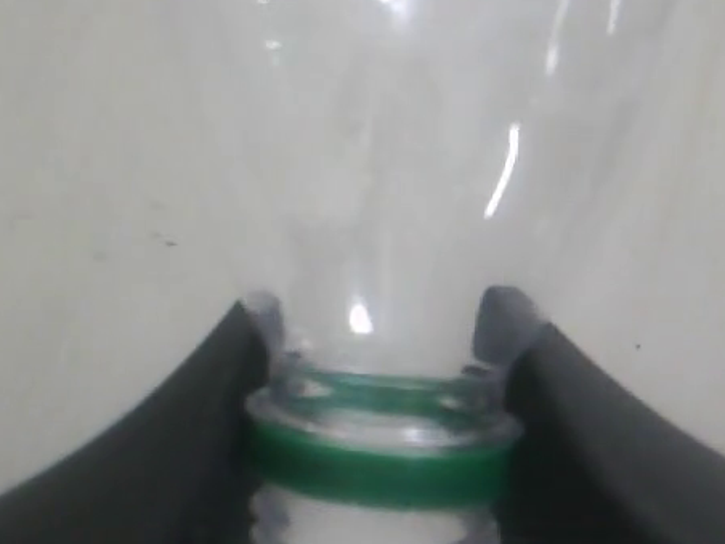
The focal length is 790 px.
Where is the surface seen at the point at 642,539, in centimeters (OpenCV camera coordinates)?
(2.4, 2.3, 7.0)

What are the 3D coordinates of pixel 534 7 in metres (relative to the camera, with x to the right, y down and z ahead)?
(0.043, -0.066, 0.192)

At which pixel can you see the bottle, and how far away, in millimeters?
(424, 150), 193 millimeters

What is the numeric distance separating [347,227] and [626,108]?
0.075m

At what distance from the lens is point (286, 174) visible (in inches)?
7.70

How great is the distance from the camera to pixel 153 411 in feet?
0.308

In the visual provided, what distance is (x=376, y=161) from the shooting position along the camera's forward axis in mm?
194

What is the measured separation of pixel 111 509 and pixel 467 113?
0.142 m

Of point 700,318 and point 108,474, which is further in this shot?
point 700,318

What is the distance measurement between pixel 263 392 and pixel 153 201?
98 millimetres

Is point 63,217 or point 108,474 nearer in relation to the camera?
point 108,474

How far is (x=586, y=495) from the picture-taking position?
82mm

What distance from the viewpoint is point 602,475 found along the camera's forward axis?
7.9 centimetres

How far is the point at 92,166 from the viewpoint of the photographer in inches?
7.62

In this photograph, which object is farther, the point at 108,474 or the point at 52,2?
the point at 52,2

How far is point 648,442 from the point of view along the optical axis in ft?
0.284

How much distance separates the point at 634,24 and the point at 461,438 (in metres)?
0.133

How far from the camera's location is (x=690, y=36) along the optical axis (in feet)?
0.627
